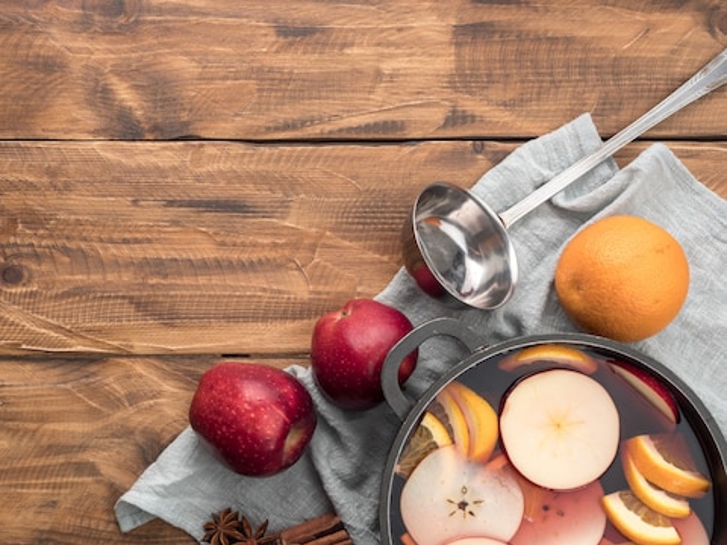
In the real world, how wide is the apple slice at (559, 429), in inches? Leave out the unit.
2.7
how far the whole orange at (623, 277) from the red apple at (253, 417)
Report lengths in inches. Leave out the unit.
9.1
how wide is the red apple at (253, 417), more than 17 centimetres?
No
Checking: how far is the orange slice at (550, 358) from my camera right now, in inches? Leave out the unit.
30.7
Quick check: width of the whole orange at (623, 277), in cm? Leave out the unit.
7.9
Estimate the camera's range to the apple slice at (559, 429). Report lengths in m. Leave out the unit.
0.771
